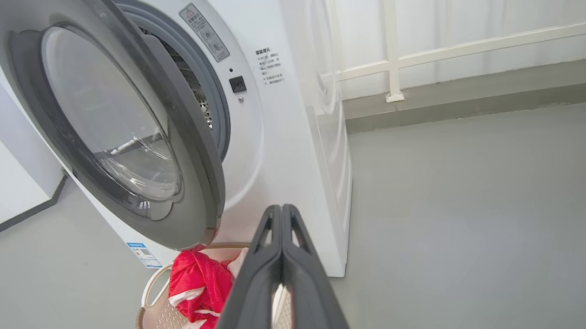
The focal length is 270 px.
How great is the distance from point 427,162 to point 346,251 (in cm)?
46.7

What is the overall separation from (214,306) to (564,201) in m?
0.815

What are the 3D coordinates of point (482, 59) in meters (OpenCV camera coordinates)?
(0.806, -0.447, 1.184)

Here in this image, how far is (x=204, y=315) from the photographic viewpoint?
513mm

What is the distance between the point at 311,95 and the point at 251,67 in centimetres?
10.9

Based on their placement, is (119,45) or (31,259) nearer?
(119,45)

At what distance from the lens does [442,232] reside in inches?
25.95

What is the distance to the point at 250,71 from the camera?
386 mm

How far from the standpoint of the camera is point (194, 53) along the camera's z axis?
38.8 centimetres

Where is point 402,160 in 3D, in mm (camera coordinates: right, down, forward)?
(376, -13, 953)

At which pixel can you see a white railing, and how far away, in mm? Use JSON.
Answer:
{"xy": [441, 54], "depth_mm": 1125}

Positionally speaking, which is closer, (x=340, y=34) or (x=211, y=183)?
(x=211, y=183)

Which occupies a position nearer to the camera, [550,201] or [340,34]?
[550,201]

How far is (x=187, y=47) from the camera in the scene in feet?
1.262

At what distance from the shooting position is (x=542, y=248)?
561 millimetres

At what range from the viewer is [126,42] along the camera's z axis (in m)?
0.243

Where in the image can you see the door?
(187, 190)

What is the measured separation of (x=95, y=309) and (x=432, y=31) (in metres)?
1.558

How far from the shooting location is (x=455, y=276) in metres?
0.556
